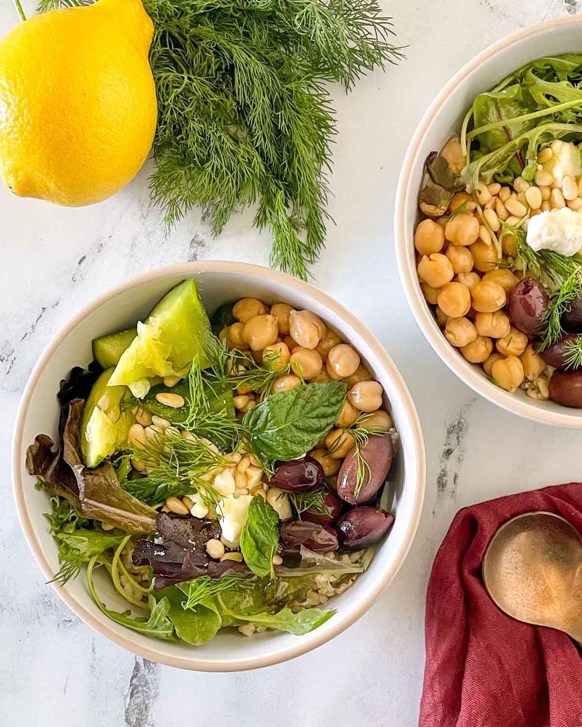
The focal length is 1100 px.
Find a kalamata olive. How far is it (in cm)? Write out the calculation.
Position in the image: (370, 478)
Edge pixels: (345, 500), (389, 434)
Apparent size = √((389 − 345)² + (500 − 434)²) = 79 px
True size ≈ 3.1 cm
Depth = focal length × true size ÷ apparent size = 1100 × 3.1 ÷ 79 = 43.2 cm
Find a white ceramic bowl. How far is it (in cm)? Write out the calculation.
Position in the image: (213, 294)
Edge pixels: (85, 306), (353, 620)
Apparent size = √((353 − 85)² + (620 − 306)²) = 413 px
True size ≈ 15.9 cm
Depth = focal length × true size ÷ apparent size = 1100 × 15.9 ÷ 413 = 42.3 cm
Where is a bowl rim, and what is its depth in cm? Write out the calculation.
Position in the image: (305, 642)
Edge pixels: (69, 319), (366, 610)
Apparent size = √((366 − 69)² + (610 − 319)²) = 416 px
True size ≈ 15.7 cm
Depth = focal length × true size ÷ apparent size = 1100 × 15.7 ÷ 416 = 41.5 cm
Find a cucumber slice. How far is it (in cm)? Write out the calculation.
Position in the image: (168, 341)
Edge pixels: (129, 386), (202, 303)
Apparent size = √((202 − 129)² + (386 − 303)²) = 111 px
True size ≈ 4.2 cm
Depth = focal length × true size ÷ apparent size = 1100 × 4.2 ÷ 111 = 41.6 cm
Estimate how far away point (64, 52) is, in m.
0.409
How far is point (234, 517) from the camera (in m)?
0.420
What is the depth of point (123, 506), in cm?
42.5
